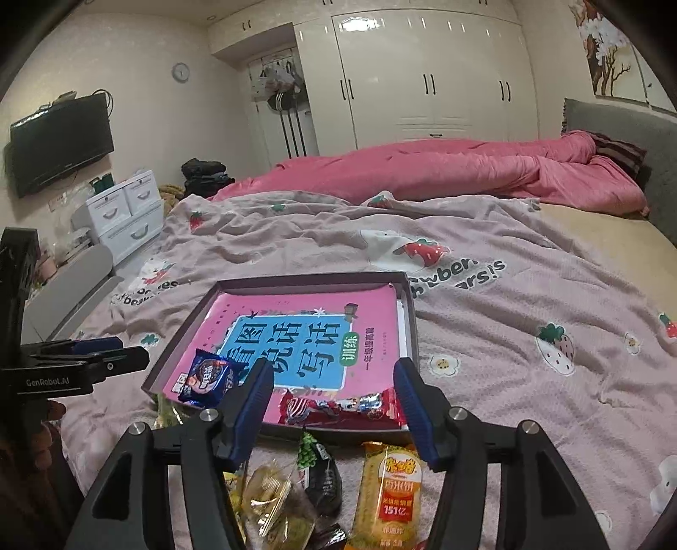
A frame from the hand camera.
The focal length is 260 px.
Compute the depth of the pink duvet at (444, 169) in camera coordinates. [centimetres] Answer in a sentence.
That's 65.1 centimetres.
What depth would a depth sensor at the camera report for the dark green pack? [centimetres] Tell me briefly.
Looks like 15.5 centimetres.
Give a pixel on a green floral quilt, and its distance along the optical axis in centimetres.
I can't tell, because I don't see any green floral quilt.
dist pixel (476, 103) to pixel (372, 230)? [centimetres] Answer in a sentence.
It comes to 253.5 centimetres.
